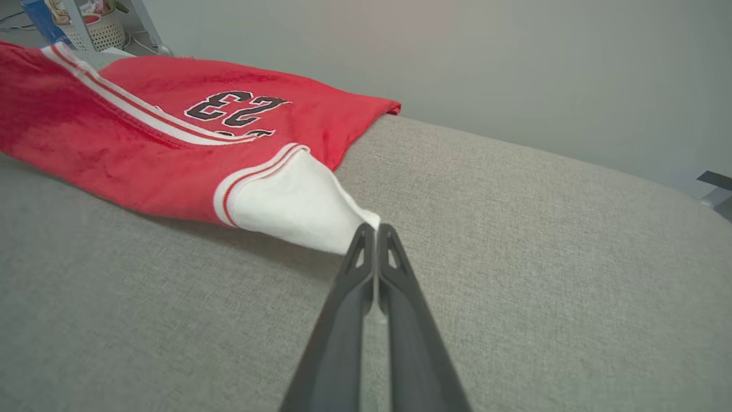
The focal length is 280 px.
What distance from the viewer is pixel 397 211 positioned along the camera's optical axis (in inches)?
9.31

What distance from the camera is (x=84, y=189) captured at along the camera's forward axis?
0.234m

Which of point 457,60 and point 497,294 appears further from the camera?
point 457,60

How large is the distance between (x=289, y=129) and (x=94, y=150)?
0.556 feet

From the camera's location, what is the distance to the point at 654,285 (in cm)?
20.7

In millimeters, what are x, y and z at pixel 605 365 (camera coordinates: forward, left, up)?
(170, -153, -102)

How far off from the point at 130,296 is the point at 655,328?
36.4 centimetres

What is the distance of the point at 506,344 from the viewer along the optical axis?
175mm

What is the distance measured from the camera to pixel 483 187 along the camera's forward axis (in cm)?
26.3

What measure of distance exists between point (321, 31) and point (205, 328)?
1.627 feet

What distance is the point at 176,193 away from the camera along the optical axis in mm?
184

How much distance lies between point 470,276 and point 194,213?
19.1 centimetres

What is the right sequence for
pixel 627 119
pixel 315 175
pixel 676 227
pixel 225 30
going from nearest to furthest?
pixel 315 175 < pixel 676 227 < pixel 627 119 < pixel 225 30

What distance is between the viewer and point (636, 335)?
0.599 ft

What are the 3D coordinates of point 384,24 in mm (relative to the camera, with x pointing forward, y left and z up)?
(438, -33, 283)

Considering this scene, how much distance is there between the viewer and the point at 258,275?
196 millimetres

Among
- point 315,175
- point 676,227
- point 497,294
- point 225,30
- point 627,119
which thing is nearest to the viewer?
point 315,175

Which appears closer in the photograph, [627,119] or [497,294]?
[497,294]

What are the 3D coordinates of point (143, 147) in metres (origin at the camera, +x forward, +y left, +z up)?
(0.243, 0.194, 0.050)

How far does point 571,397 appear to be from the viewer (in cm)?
15.9

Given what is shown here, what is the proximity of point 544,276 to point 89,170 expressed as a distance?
1.260ft

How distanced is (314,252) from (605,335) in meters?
0.208

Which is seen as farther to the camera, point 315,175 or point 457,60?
point 457,60
